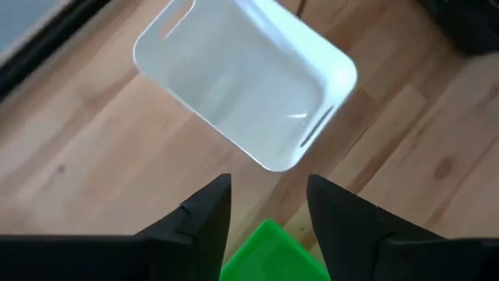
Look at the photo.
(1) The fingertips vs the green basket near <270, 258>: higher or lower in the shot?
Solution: In the shot, the fingertips appear higher than the green basket near <270, 258>.
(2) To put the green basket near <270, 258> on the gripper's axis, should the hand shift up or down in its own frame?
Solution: In gripper coordinates, pointing straight at the green basket near <270, 258> requires the gripper to move down.
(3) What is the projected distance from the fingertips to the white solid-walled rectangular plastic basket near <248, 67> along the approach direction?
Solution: Still 24.6 centimeters.
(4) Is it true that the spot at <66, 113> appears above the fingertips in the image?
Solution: Yes.
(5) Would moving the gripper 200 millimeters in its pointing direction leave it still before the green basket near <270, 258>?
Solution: No
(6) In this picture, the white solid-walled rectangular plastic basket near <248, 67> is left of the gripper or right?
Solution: That's left.
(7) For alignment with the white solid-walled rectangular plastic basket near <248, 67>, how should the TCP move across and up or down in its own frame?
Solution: It's 1.5 centimeters to the left and 3.5 centimeters up.
